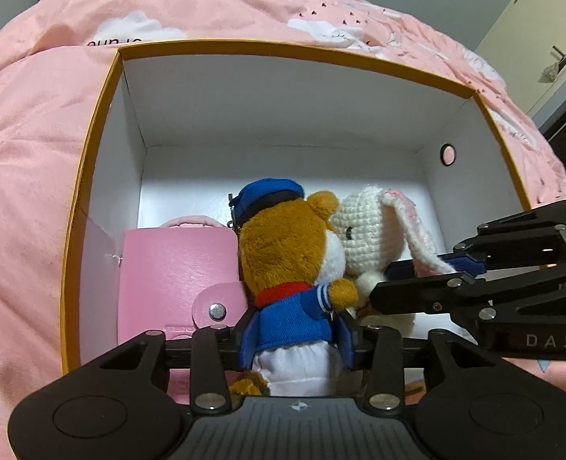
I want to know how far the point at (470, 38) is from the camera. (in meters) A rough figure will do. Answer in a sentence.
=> The distance from the camera to the point at (470, 38) is 1.73 m.
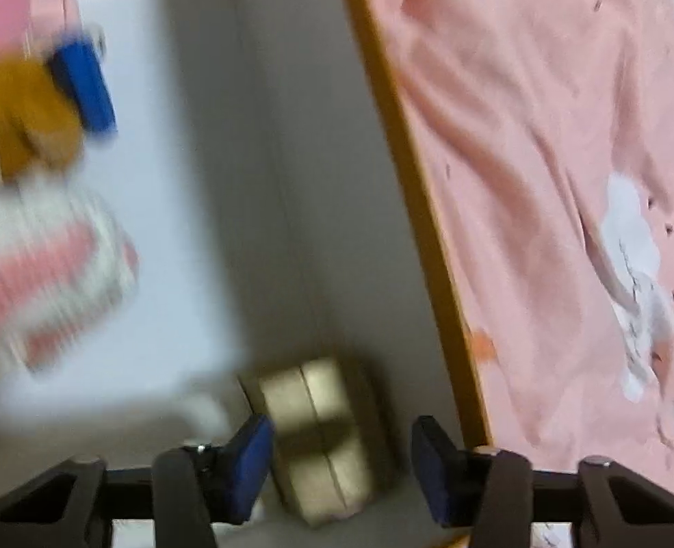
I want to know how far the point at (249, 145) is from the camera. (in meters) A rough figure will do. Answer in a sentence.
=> The distance from the camera to the point at (249, 145) is 0.25 m.
